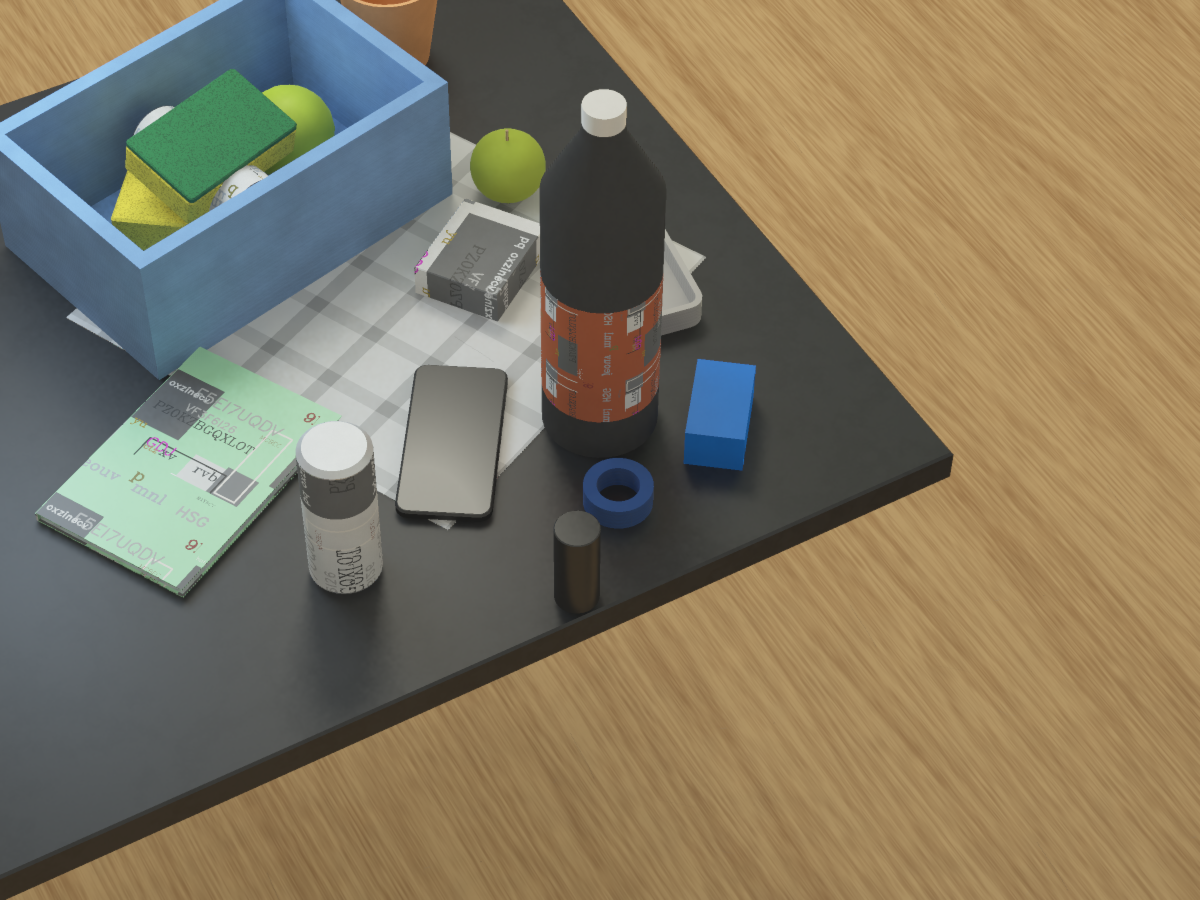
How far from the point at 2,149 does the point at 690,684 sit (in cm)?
107.4

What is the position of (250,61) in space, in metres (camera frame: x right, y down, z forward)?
(-0.288, -0.320, 2.191)

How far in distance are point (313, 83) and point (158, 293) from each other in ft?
1.060

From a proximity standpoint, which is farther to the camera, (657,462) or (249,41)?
(249,41)

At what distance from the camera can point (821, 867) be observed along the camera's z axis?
2.667 m

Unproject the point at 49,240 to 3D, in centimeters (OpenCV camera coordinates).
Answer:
(-42.4, -16.1, 204.7)

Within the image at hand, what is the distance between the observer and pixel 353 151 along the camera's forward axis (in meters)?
2.044

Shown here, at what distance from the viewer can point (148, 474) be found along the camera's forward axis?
1.959 m

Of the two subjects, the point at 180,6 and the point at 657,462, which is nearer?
the point at 657,462

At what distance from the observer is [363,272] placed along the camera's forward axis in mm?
2110

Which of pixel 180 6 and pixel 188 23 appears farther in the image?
pixel 180 6

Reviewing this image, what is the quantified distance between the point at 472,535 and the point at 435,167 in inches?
13.81

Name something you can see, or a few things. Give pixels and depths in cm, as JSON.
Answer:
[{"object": "book", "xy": [186, 471], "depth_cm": 196.1}, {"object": "block", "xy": [719, 414], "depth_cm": 196.9}]

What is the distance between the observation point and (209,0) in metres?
3.540

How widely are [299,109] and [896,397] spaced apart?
0.529 metres

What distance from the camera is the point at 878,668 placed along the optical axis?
9.283ft

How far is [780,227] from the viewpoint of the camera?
3267 mm

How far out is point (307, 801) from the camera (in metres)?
2.713
